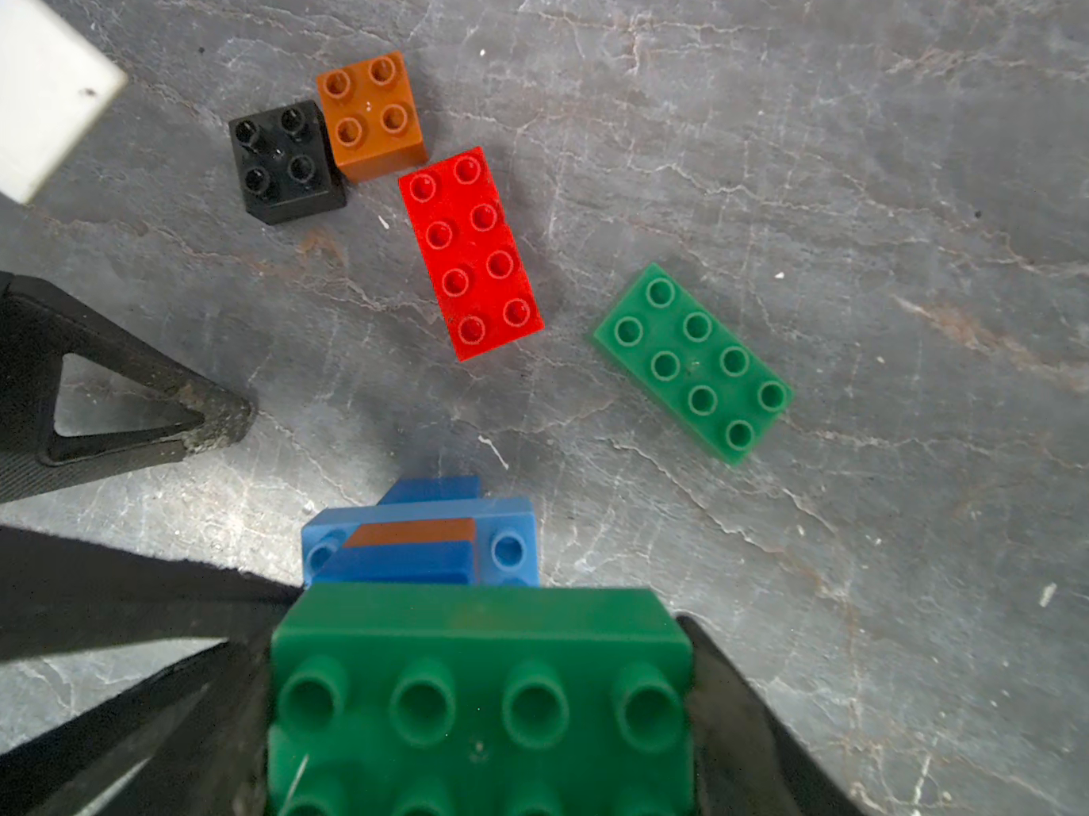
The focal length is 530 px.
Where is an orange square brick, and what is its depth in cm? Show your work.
Location: (362, 93)
Opposite edges: (327, 129), (415, 107)
Span in pixels = √((415 - 327)² + (129 - 107)²) = 91 px
Real span ≈ 3.1 cm
Depth = focal length · real span / span in pixels = 530 · 3.1 / 91 = 18.1 cm
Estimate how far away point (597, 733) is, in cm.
7.9
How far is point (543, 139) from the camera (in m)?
0.204
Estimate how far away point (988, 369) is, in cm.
19.7
